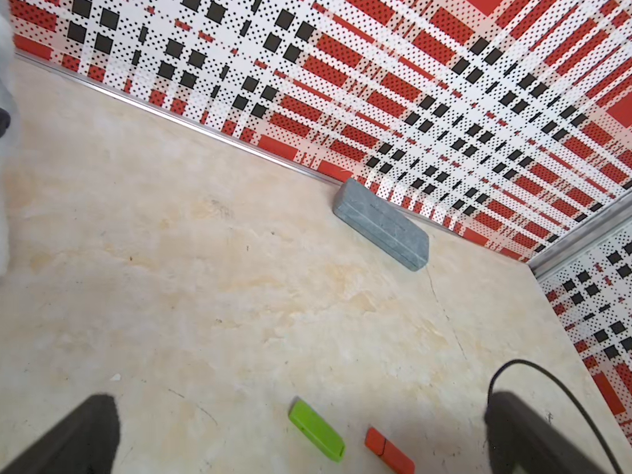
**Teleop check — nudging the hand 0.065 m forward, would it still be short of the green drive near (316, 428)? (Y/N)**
Y.

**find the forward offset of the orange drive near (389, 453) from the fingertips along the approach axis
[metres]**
Approx. 0.165 m.

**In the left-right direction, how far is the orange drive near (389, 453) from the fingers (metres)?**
0.087 m to the right.

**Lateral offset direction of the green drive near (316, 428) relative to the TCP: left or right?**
Right.

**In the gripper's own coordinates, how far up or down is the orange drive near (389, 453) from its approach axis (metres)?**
0.288 m down.

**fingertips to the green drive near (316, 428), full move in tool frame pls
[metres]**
0.015 m to the right, 0.245 m down, 0.159 m forward.

